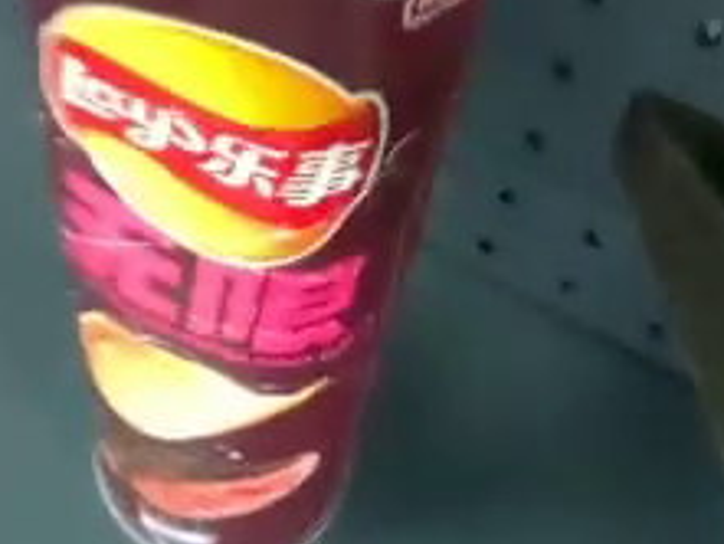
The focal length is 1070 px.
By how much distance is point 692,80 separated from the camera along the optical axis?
0.276 metres

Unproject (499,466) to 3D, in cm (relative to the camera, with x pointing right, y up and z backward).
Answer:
(3.5, -5.2, -31.1)

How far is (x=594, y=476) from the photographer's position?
1.032ft

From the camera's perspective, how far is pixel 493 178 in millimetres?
321

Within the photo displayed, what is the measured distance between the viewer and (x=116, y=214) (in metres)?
0.157

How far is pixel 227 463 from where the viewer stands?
8.61 inches

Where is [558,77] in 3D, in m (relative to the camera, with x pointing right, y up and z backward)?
(0.049, 0.051, -0.291)

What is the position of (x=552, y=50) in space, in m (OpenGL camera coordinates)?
(0.047, 0.057, -0.287)

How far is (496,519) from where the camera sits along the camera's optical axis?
303 millimetres

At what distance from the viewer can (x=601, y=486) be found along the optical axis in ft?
1.027

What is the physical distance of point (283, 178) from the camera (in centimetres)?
14.6

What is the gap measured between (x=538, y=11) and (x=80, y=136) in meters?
0.162

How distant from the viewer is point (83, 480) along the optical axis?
287 mm

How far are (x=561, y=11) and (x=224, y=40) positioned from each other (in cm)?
17.0
